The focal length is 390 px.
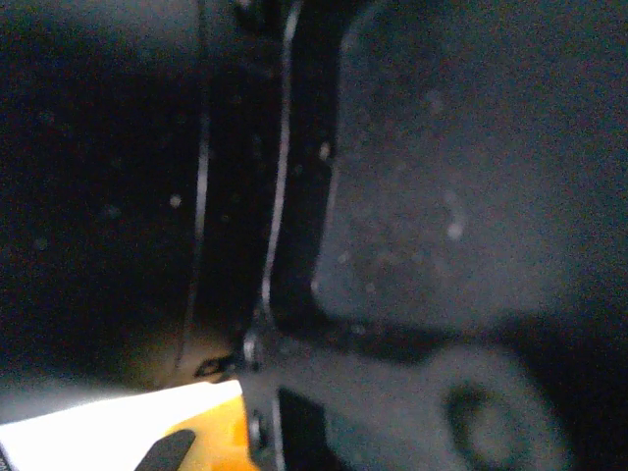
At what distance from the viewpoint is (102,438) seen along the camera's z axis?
0.730 ft

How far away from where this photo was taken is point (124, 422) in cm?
21.7

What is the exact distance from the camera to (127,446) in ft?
0.695
